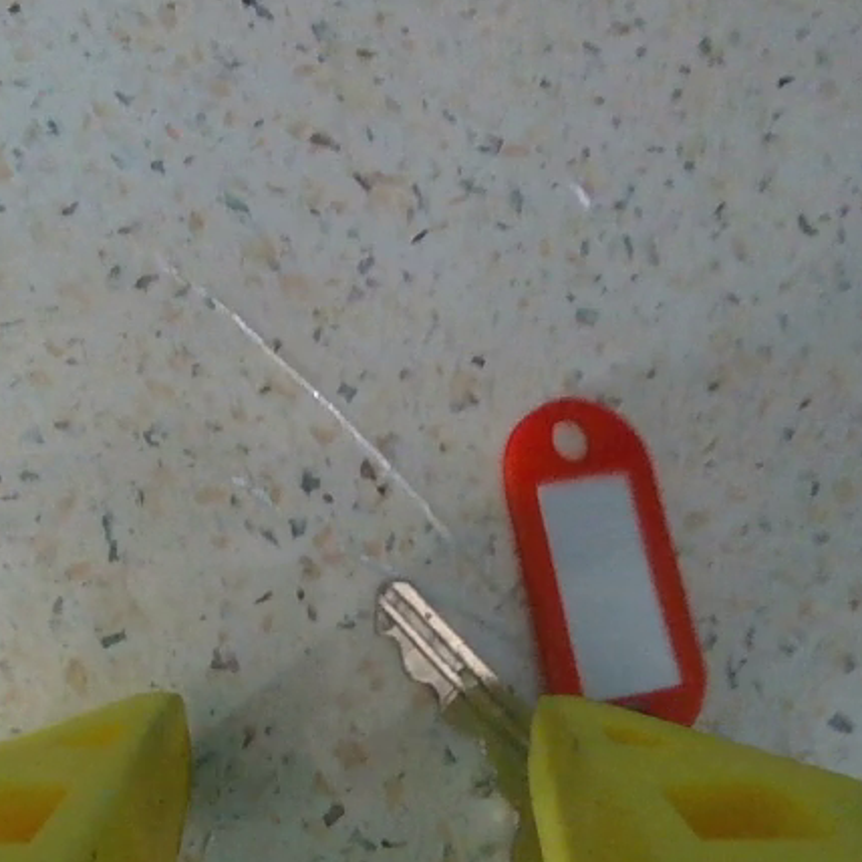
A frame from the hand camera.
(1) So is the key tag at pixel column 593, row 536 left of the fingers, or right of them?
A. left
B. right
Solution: B
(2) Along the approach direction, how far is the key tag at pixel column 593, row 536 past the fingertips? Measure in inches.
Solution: 1.0 in
